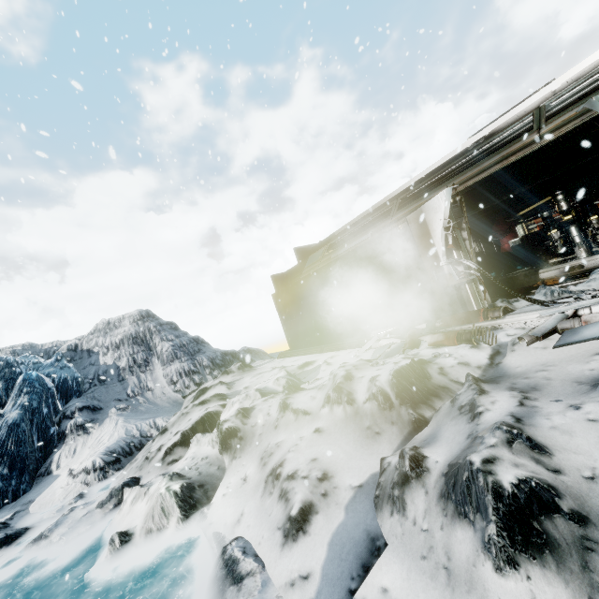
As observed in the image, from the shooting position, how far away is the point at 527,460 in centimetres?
224

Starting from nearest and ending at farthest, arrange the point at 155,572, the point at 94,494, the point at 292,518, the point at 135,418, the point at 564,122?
the point at 292,518 → the point at 155,572 → the point at 564,122 → the point at 94,494 → the point at 135,418

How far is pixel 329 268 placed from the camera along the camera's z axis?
33.9ft

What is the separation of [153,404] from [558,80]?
16.0 m

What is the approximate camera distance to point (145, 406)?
39.2ft

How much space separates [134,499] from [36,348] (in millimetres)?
16020

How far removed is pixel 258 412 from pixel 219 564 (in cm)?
276

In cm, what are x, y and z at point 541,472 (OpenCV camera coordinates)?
(174, 124, 216)

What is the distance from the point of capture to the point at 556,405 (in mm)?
2770

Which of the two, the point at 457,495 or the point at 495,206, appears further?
the point at 495,206

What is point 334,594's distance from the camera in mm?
2564

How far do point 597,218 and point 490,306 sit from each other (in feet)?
24.5

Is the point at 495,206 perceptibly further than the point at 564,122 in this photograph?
Yes

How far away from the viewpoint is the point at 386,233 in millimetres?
8289

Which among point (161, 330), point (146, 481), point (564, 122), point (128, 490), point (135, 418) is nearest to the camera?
point (564, 122)

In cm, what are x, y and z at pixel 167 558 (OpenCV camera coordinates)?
(-189, 370, 429)

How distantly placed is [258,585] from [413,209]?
25.9 feet

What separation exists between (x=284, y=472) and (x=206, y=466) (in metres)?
2.28

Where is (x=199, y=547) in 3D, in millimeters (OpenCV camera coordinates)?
(-1385, 3439, 4160)

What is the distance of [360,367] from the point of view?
5.31 metres

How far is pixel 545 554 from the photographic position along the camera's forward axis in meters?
1.93

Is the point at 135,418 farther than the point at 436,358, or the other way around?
the point at 135,418

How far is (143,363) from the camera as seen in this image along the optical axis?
13.9m
